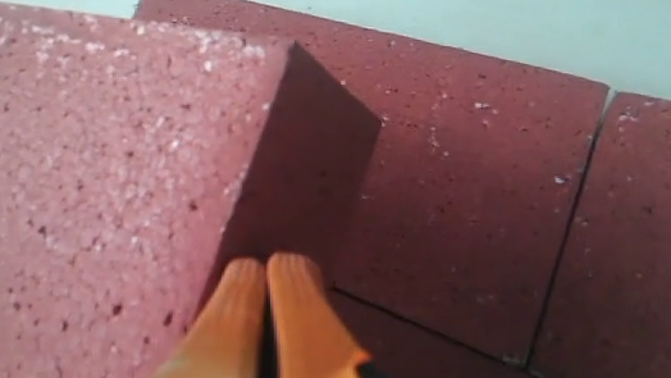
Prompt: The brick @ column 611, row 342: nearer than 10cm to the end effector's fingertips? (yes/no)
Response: No

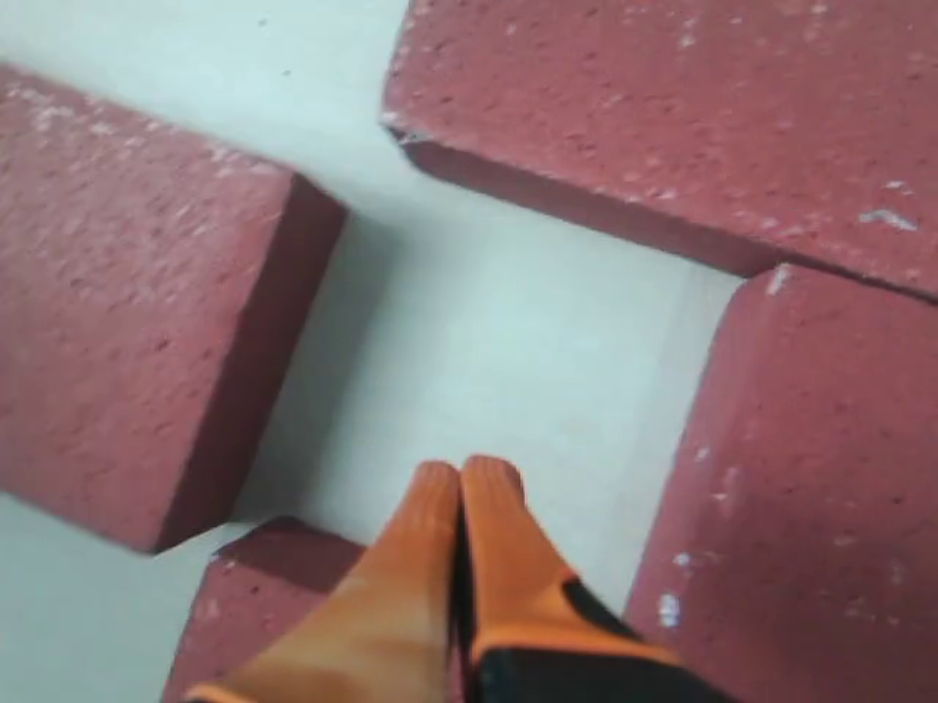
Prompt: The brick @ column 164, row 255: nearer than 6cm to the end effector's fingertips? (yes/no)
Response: No

